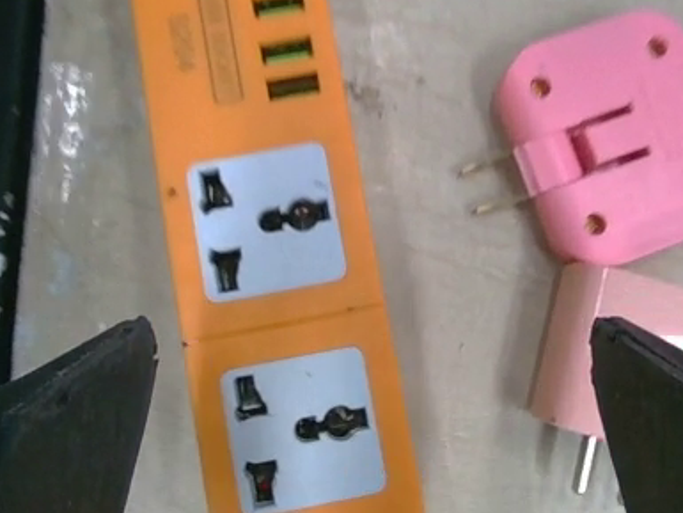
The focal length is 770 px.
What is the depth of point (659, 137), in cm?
21.0
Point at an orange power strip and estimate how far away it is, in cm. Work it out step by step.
Pixel: (293, 373)
Edges: (171, 265), (370, 230)
Size in the image = √((370 - 171)² + (265 - 230)²) = 202 px
Actual size ≈ 4.8 cm
Depth = focal length × actual size / size in the image = 770 × 4.8 / 202 = 18.3 cm
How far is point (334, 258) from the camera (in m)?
0.184
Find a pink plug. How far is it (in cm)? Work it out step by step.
Pixel: (611, 116)
Edges: (551, 38), (635, 258)
Size in the image = √((635 - 551)² + (258 - 38)²) = 235 px
Actual size ≈ 6.4 cm
Depth = focal length × actual size / size in the image = 770 × 6.4 / 235 = 21.0 cm
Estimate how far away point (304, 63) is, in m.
0.191
